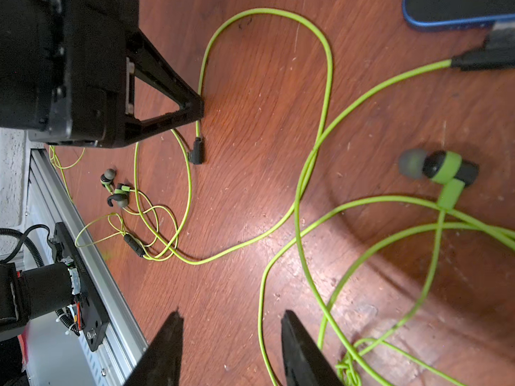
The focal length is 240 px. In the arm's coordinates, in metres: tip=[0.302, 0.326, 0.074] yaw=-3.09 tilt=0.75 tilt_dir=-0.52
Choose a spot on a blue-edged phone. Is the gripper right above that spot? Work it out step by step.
Blue-edged phone: at (443, 3)
Spot straight below the gripper: (298, 274)
Offset right in the image: about 0.058 m
Offset up in the image: about 0.117 m
Image right, in the arm's axes = (cos(yaw), sin(yaw)) = (cos(-3.09), sin(-3.09)) = (-0.999, -0.052)
Image up, in the arm's axes = (-sin(yaw), cos(yaw)) = (0.052, -0.999)
Move = offset right * image right + offset up * image up = 0.058 * (-0.999, -0.052) + 0.117 * (0.052, -0.999) = (-0.052, -0.120) m
New position = tip + move = (0.302, 0.326) + (-0.052, -0.120) = (0.250, 0.206) m
Length of the move = sqrt((-0.052)^2 + (-0.120)^2) = 0.131 m
Lined up (within 0.02 m)? 0.131 >= 0.02, so no
